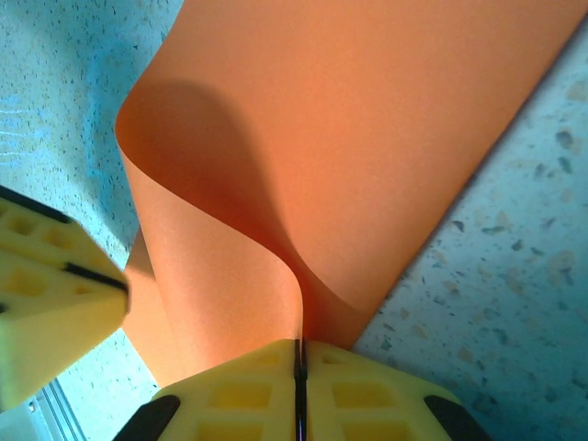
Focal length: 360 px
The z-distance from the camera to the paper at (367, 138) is 7.3 cm.
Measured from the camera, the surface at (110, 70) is 14.7 cm away.
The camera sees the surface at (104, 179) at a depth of 16.7 cm.
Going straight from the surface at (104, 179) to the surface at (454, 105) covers 15.7 cm.
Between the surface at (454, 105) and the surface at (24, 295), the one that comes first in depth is the surface at (454, 105).
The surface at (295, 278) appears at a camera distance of 8.9 cm.
